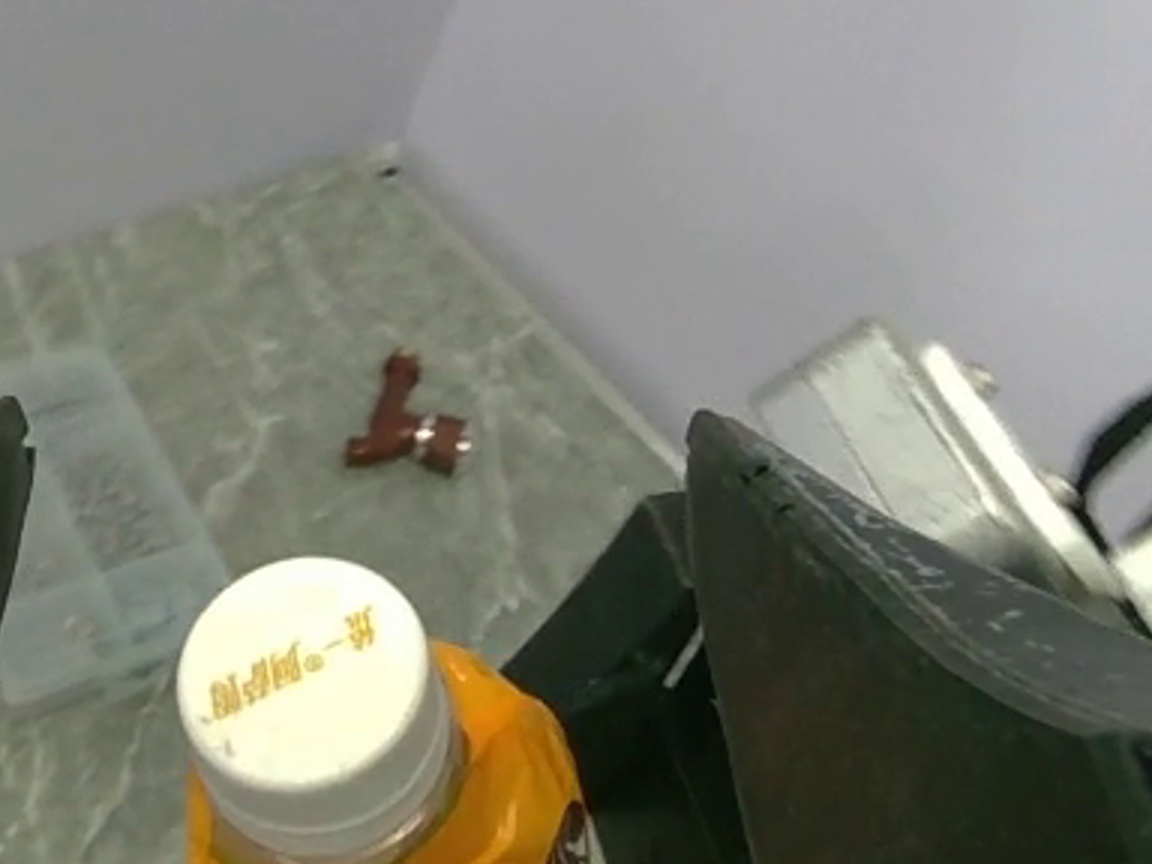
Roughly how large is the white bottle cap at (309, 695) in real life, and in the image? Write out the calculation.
True size ≈ 3.4 cm
Edge pixels: (267, 568), (361, 850)
Apparent size = sqrt((361 - 267)^2 + (850 - 568)^2) = 297 px
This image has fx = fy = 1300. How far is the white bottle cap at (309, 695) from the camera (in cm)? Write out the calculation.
Distance = focal length * true size / apparent size = 1300 * 3.4 / 297 = 14.9 cm
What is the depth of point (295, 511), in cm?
81.5
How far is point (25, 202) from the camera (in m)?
0.859
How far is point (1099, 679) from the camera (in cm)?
7.4
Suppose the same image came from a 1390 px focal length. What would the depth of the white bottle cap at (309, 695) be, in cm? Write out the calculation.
Distance = focal length * true size / apparent size = 1390 * 3.4 / 297 = 15.9 cm
